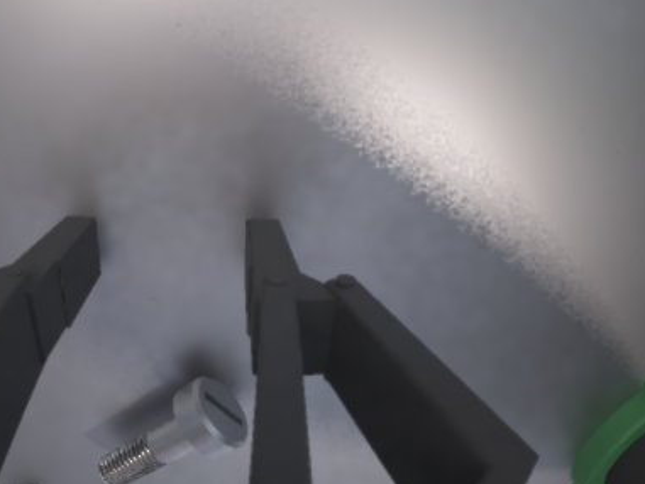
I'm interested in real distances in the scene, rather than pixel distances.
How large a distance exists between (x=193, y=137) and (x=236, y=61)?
27mm

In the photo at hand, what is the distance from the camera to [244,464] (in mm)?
196

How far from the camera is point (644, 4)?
146 mm

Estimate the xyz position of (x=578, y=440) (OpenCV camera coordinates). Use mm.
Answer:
(168, 129, 250)

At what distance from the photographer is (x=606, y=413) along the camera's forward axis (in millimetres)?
246

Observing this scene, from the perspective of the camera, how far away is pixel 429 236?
0.537 ft

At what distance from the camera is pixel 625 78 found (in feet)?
0.514

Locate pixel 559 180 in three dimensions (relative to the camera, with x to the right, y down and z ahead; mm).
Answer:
(95, -22, 167)

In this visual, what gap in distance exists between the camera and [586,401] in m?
0.233

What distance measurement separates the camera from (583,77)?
0.152 m

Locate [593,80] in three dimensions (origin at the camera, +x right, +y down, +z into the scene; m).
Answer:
(0.109, -0.058, 0.154)

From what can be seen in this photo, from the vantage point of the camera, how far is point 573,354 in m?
0.211

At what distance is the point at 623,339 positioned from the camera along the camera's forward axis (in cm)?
21.9
